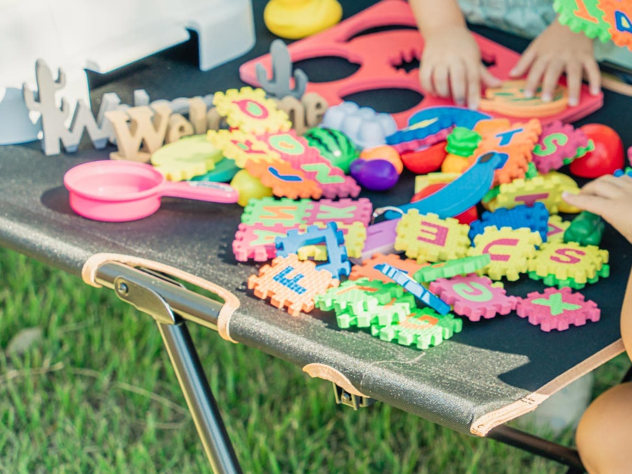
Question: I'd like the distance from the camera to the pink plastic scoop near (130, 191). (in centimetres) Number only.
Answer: 117.6

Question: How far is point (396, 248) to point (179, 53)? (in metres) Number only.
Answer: 0.372

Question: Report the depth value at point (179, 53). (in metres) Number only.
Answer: 1.385

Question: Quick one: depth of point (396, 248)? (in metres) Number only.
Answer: 1.128

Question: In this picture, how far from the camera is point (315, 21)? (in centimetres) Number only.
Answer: 144.8

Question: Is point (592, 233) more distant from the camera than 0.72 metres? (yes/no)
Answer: yes

